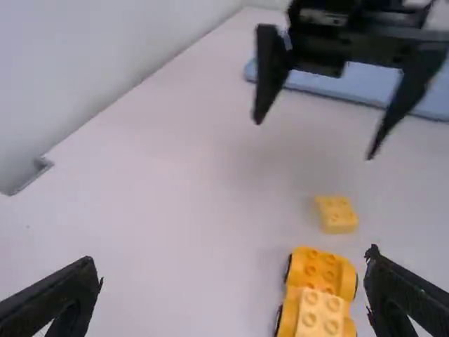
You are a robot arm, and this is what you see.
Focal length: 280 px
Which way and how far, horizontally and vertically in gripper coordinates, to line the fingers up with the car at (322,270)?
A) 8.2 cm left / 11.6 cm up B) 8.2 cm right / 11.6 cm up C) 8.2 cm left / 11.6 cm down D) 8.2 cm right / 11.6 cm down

D) 8.2 cm right / 11.6 cm down

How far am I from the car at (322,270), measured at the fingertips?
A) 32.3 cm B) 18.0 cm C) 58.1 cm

B) 18.0 cm

